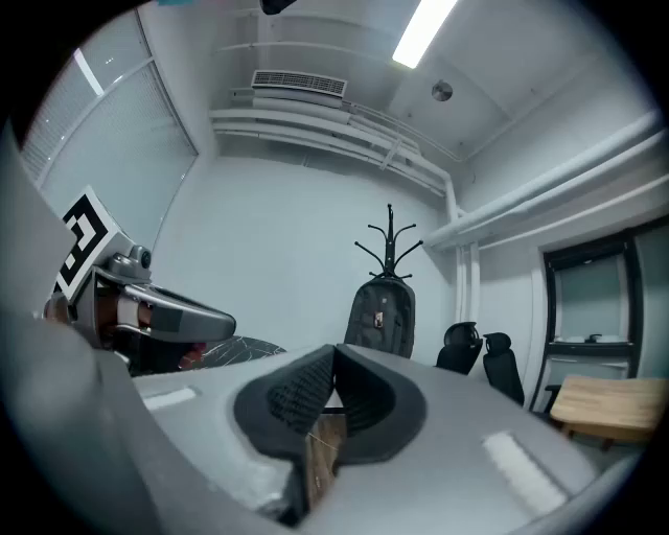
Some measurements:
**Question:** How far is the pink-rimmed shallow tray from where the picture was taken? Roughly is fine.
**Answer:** no pink-rimmed shallow tray in view

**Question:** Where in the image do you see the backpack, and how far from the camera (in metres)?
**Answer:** [379, 318], 0.7 m

